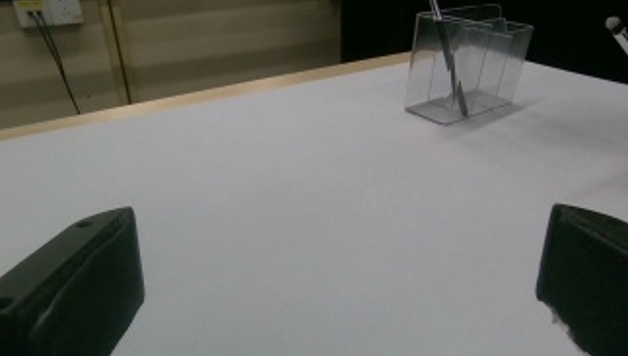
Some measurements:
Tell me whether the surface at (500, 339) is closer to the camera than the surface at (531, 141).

Yes

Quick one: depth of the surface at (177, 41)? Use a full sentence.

Looking through the camera, the surface at (177, 41) is about 1514 mm away.

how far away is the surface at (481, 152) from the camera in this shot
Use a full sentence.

Relative to the camera, the surface at (481, 152) sits at a depth of 387 mm.

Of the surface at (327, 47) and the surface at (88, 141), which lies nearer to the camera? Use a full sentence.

From the camera's viewpoint, the closer of the surface at (327, 47) and the surface at (88, 141) is the surface at (88, 141).

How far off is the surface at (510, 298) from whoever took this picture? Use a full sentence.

The surface at (510, 298) appears at a camera distance of 232 mm.

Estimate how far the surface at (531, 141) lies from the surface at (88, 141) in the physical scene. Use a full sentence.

distance from the surface at (88, 141) to the surface at (531, 141) is roughly 418 mm

